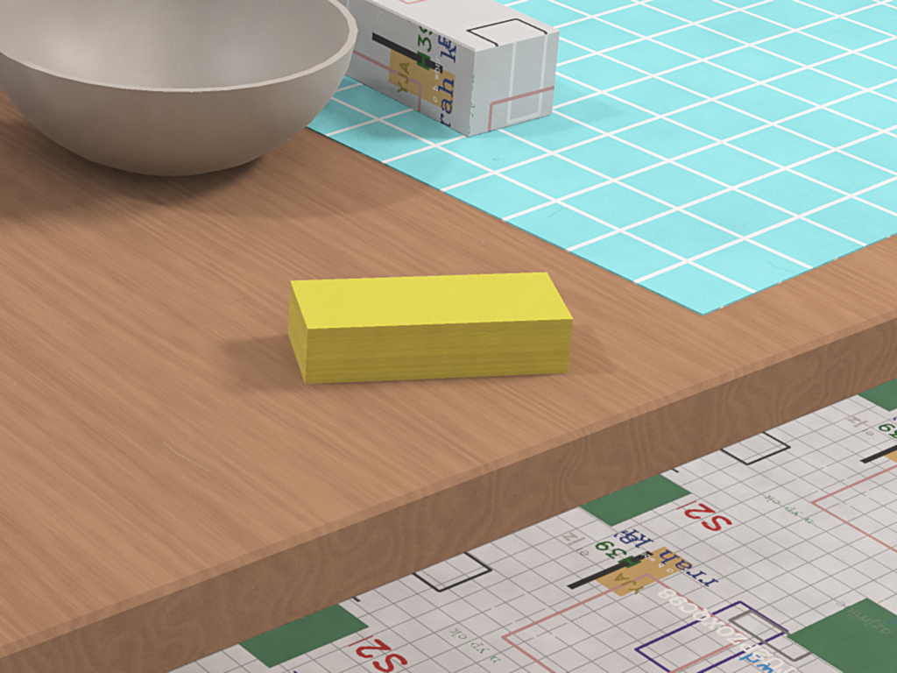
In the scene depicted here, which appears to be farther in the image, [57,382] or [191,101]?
[191,101]

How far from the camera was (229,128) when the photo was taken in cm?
88.2

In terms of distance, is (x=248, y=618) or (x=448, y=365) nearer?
(x=248, y=618)

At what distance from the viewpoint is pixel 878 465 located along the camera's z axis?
6.775ft

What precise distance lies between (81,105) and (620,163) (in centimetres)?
21.2

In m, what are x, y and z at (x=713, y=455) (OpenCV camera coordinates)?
(0.218, 0.097, 2.062)

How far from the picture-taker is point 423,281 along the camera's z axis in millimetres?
813

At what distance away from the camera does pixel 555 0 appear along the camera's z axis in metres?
1.121

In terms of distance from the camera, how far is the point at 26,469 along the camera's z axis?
0.729m

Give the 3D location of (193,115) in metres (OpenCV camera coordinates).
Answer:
(-0.089, -0.077, 0.872)

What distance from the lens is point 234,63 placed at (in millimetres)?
983

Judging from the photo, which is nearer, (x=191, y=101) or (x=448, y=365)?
(x=448, y=365)

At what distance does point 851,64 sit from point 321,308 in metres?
0.369

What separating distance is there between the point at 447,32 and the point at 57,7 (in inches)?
5.93

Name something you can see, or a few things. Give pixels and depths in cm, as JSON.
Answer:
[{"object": "block", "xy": [428, 327], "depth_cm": 78.7}]

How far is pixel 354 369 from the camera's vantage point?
788mm

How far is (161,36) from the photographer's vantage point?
3.241 ft

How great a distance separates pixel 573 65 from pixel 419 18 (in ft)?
0.310
